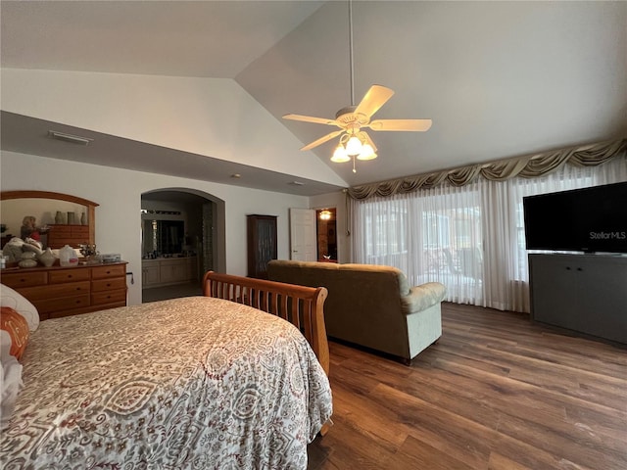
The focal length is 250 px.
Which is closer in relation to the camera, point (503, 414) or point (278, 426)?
point (278, 426)

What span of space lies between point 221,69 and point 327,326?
3.40 m

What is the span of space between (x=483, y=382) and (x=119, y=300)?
4059mm

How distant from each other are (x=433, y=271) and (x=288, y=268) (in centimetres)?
299

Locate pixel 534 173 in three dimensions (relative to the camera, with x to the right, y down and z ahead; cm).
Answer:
(314, -87, 353)

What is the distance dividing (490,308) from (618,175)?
2343mm

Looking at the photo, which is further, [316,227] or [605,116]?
[316,227]

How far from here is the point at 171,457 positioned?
34.7 inches

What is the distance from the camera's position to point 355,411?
1.75 metres

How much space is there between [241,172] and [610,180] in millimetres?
5102

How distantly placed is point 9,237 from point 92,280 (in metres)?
1.02

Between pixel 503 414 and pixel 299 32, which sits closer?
pixel 503 414

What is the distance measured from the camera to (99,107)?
246cm

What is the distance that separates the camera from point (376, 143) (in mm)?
4211

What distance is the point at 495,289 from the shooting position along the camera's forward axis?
3.97m

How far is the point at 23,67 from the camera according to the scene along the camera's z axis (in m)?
2.07

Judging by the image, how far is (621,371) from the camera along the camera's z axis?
2.13 meters

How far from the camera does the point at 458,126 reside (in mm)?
3445

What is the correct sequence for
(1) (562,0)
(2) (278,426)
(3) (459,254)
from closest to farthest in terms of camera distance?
(2) (278,426), (1) (562,0), (3) (459,254)

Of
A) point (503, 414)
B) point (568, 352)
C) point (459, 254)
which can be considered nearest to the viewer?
point (503, 414)

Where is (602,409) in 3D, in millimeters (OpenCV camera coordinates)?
(1967, 1188, 1688)

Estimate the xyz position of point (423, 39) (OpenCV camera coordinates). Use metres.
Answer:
(1.12, -1.99, 2.53)

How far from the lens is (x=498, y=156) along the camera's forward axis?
12.6ft
